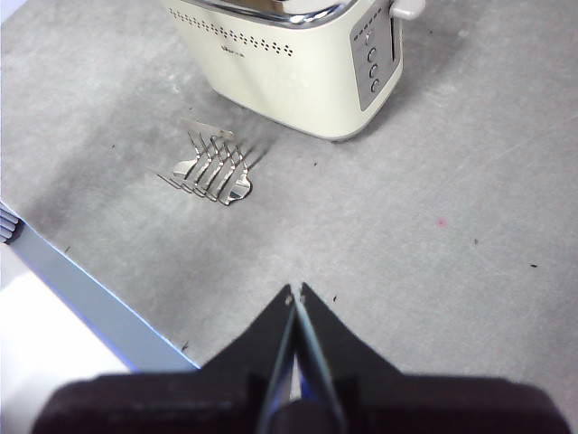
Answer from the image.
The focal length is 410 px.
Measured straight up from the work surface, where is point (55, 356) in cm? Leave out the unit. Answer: 0
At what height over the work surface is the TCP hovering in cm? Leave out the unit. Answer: 28
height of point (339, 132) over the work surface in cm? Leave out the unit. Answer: 3
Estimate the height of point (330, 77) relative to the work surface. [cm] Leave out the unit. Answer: 11
